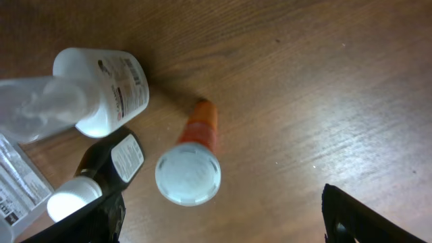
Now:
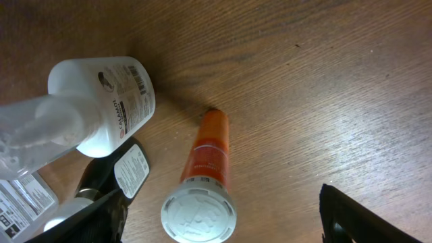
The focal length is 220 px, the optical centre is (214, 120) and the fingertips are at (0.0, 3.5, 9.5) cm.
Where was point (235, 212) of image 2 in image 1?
[219, 171]
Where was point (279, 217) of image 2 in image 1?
[268, 203]
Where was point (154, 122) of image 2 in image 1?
[148, 113]
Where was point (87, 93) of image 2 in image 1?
[88, 76]
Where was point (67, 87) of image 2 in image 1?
[71, 71]
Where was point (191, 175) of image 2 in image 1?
[181, 142]
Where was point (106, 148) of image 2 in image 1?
[104, 129]
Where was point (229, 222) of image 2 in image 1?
[215, 178]
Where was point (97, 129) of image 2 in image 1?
[97, 110]
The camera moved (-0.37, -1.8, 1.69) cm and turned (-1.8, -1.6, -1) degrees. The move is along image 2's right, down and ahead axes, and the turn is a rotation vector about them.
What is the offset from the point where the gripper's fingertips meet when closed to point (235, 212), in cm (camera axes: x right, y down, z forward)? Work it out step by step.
Match in image 1: (219, 171)
Lens distortion: small
With the camera's turn undone = (219, 171) rotated by (1.8, 1.6, 1) degrees = (224, 164)
Disparity in y = 164 - 212 = -48 px
Pixels from centre = 164 - 120 = 44 px
Depth = (focal length * move down - pixels from centre * move ahead) / disparity = (220 * (-1.8) - 44 * 1.69) / (-48) = (-396 - 74.36) / (-48) = -470.36 / (-48) = 9.8 cm
Right of the camera = (x - centre x) * depth / focal length = (235 - 214) * 9.8 / 220 = 0.9 cm
Down from the camera = (y - centre y) * depth / focal length = (212 - 120) * 9.8 / 220 = 4.1 cm
From the fingertips = (right, down, depth) - fingertips = (0.9, 4.1, 9.8) - (0.0, 3.5, 9.5) = (0.9, 0.6, 0.3) cm
Between the fingers? yes
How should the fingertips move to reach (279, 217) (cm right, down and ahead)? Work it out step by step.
Match in image 1: (268, 203)
Lens distortion: small
With the camera's turn undone = (268, 203) rotated by (1.8, 1.6, 1) degrees = (273, 197)
Disparity in y = 197 - 217 = -20 px
Pixels from centre = 197 - 120 = 77 px
Depth = (focal length * move down - pixels from centre * move ahead) / disparity = (220 * (-1.8) - 77 * 1.69) / (-20) = (-396 - 130.13) / (-20) = -526.13 / (-20) = 26.3 cm
Right of the camera: about 7.9 cm
Down from the camera: about 11.7 cm
From the fingertips = (right, down, depth) - fingertips = (7.9, 11.7, 26.3) - (0.0, 3.5, 9.5) = (7.9, 8.2, 16.8) cm
Between the fingers? no
